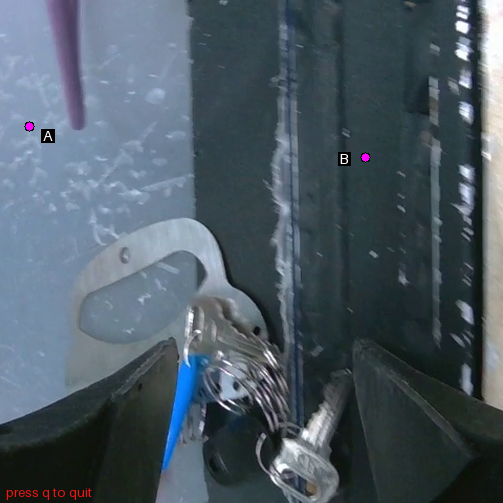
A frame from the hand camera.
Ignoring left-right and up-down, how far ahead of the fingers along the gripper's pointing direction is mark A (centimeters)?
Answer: 16.5 cm.
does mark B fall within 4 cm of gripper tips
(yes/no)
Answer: No.
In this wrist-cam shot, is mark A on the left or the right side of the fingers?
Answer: Left.
